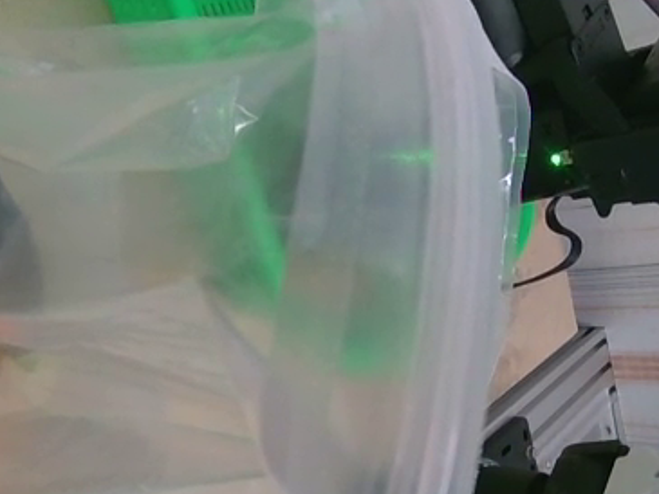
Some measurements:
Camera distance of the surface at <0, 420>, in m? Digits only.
0.327
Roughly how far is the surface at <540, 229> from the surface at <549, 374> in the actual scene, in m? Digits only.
0.147
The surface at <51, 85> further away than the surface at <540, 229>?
No
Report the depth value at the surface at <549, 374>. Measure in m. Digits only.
0.698
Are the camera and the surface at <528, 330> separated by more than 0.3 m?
Yes
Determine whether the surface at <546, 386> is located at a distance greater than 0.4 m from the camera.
Yes
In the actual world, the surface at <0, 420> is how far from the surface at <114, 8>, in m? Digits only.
0.214
